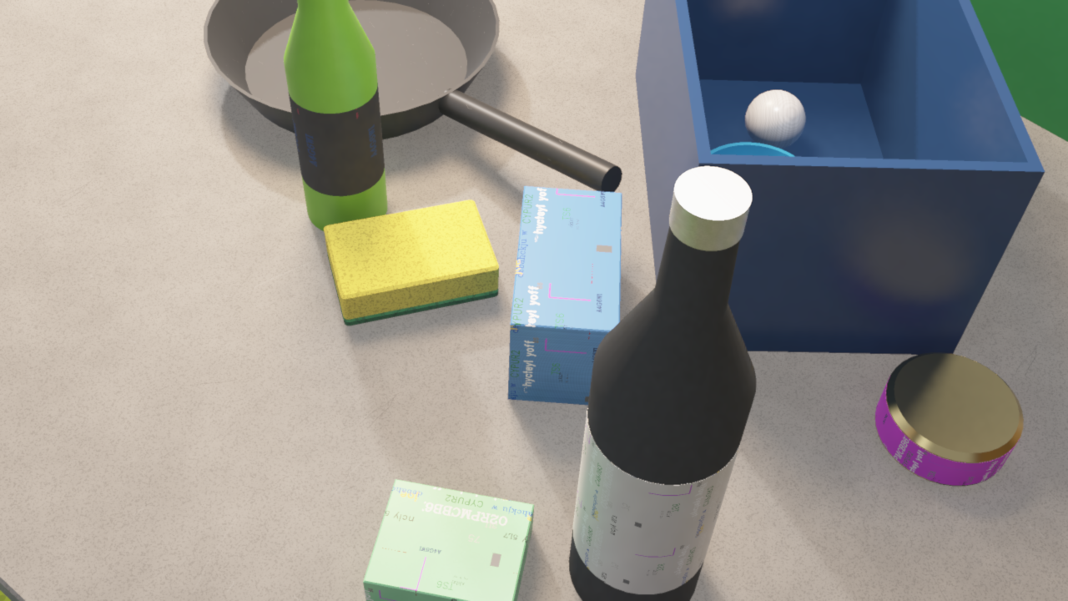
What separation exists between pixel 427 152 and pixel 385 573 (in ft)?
1.25

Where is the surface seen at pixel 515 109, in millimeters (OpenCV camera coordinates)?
(-15, -157, 939)

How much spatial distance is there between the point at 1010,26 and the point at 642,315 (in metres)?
0.59

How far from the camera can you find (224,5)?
0.95 m

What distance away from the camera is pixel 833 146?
3.014ft

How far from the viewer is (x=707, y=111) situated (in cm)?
94.2

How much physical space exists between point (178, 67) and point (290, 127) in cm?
13.9

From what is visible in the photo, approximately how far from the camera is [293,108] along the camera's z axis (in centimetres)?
76.5

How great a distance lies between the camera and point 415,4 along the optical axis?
101.8 centimetres

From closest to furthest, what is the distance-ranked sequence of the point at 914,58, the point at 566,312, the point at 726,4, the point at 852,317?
the point at 566,312 → the point at 852,317 → the point at 914,58 → the point at 726,4

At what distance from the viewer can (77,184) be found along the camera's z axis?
0.86m

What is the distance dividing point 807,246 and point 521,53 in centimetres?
38.4

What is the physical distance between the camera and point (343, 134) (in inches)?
30.13

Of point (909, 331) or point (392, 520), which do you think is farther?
point (909, 331)

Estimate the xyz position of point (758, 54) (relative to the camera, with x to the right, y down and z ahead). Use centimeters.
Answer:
(18.7, -20.5, 95.0)

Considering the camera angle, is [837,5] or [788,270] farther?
[837,5]

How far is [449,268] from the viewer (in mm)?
777
